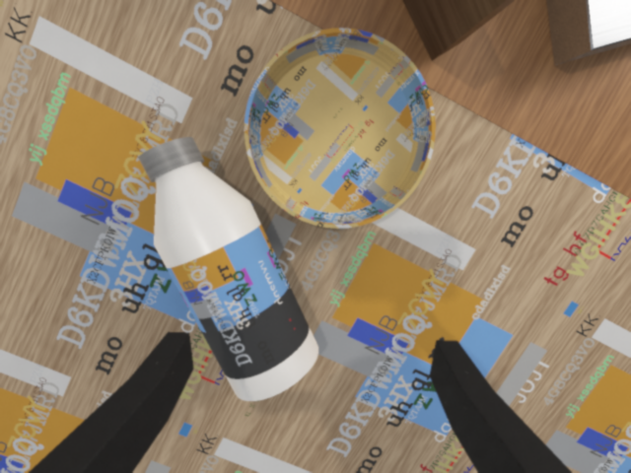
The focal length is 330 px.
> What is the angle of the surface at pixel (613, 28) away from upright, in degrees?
90
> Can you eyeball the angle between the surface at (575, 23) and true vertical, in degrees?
0
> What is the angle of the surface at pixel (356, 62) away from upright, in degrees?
90
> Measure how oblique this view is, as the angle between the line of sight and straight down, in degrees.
12
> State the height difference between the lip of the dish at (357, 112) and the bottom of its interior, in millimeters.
17
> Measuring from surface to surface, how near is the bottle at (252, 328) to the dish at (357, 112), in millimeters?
10
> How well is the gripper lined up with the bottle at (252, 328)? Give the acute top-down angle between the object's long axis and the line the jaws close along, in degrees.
65
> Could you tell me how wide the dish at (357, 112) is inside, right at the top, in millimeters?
105
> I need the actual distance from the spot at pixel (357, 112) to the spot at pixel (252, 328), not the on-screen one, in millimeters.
140
